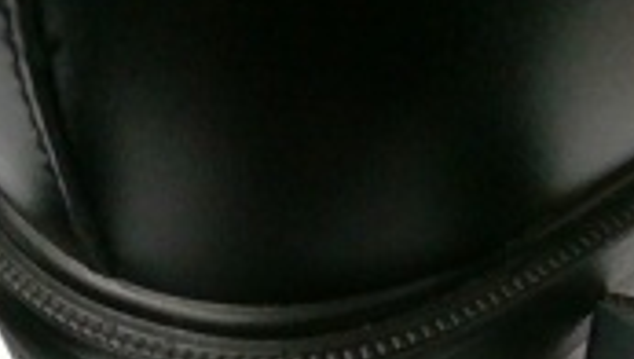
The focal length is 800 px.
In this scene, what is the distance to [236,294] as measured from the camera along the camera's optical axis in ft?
0.221

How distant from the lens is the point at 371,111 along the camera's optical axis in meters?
0.066

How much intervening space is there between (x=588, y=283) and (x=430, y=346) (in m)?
0.021

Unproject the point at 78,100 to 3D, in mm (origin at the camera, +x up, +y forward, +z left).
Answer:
(7, 66, 20)

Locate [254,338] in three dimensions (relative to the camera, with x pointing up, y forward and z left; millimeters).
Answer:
(-14, 69, 6)

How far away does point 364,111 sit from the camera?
66 millimetres

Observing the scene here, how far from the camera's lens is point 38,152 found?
72mm

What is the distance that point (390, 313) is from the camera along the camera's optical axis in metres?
0.070

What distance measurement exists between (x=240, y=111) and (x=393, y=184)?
16mm

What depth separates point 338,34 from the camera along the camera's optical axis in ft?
0.197

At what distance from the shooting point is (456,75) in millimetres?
66

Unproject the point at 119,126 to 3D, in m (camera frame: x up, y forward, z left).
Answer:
(0.004, 0.067, 0.017)

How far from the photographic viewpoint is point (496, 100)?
0.228 ft

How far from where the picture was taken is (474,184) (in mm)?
77

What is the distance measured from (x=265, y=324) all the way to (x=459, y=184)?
2.2 centimetres

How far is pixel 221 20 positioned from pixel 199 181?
0.016 m
